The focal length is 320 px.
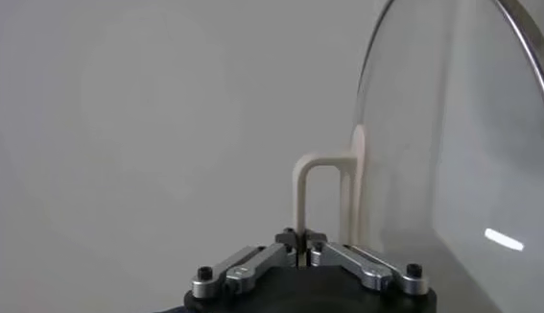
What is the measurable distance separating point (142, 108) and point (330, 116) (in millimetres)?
355

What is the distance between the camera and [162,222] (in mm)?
661

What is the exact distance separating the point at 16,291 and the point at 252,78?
29.77 inches

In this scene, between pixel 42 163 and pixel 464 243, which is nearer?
pixel 464 243

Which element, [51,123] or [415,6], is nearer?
[415,6]

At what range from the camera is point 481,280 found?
1.312 feet

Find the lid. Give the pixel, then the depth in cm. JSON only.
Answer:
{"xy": [473, 176], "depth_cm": 42.7}

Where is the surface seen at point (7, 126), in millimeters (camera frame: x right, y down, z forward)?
(-527, -60, 641)

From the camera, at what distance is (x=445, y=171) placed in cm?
51.5

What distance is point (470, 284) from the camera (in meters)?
0.576

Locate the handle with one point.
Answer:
(319, 160)

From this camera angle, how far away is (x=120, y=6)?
1.853 feet

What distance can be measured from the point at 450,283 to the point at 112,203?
0.697 meters

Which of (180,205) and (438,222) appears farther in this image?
(180,205)

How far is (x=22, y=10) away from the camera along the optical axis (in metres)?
0.577

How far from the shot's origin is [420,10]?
50.9cm

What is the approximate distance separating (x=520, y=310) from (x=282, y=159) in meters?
0.400

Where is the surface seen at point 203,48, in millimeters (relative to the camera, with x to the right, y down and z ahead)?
(-121, -191, 567)

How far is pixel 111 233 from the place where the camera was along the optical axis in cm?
68.4
